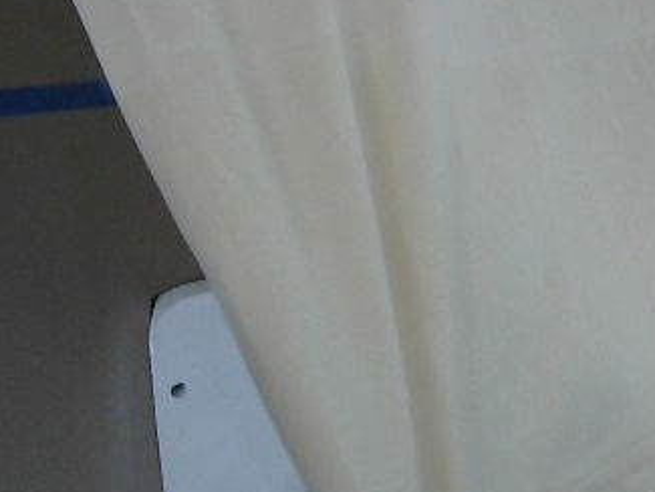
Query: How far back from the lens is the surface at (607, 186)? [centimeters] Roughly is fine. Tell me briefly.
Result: Looking through the camera, the surface at (607, 186) is about 33cm away.
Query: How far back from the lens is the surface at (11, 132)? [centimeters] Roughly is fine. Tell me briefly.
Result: Looking through the camera, the surface at (11, 132) is about 34cm away.
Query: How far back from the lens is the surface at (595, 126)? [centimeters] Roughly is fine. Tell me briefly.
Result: Looking through the camera, the surface at (595, 126) is about 33cm away.
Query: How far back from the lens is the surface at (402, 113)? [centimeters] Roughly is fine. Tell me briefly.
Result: Looking through the camera, the surface at (402, 113) is about 28cm away.
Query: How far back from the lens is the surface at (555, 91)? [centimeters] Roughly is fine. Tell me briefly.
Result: Looking through the camera, the surface at (555, 91) is about 33cm away.
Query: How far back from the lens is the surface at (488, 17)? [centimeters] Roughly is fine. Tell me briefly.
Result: Looking through the camera, the surface at (488, 17) is about 32cm away.
